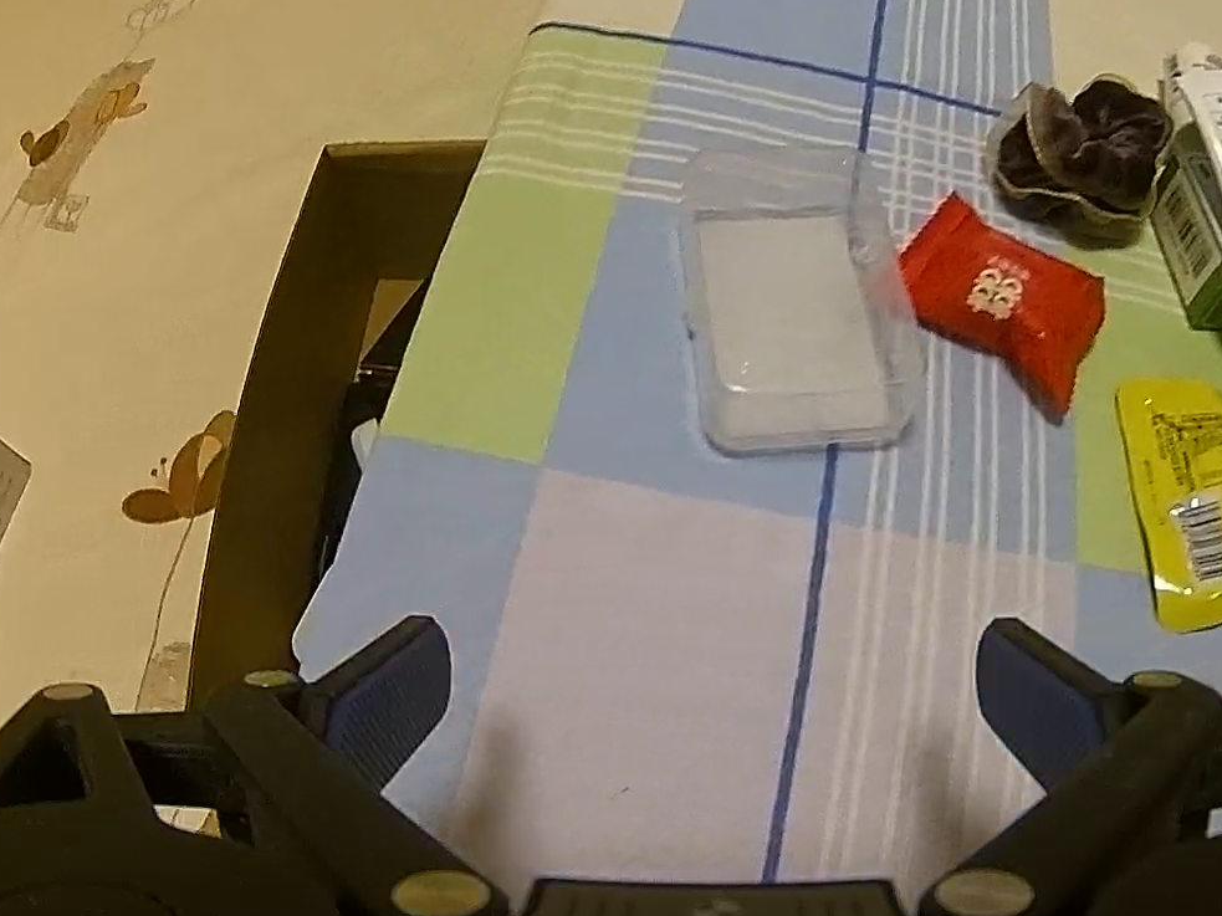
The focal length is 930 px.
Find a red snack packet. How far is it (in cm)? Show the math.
Position in the image: (988, 291)
Edge pixels: (916, 233), (1085, 354)
Apparent size = √((1085 - 916)² + (354 - 233)²) = 208 px
Actual size ≈ 6.3 cm
Distance from the camera = focal length × actual size / apparent size = 930 × 6.3 / 208 = 28.2 cm
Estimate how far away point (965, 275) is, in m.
0.264
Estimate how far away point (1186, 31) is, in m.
0.364
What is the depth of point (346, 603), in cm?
22.1
